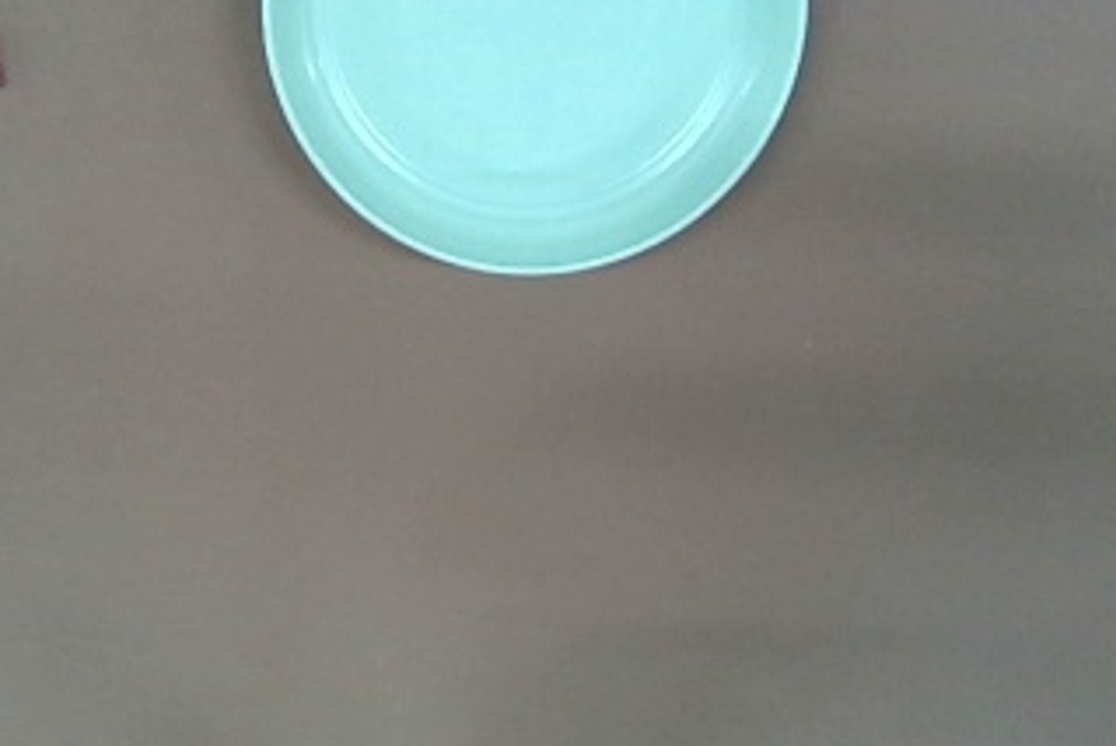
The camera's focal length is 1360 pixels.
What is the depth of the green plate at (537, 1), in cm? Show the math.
Real size ≈ 19.8 cm
Edges: (260, 0), (806, 0)
Size in the image = 806 - 260 = 546 px
Distance = focal length * real size / size in the image = 1360 * 19.8 / 546 = 49.3 cm
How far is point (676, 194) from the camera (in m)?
0.524
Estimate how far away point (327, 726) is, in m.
0.629
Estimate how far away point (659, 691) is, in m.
0.626
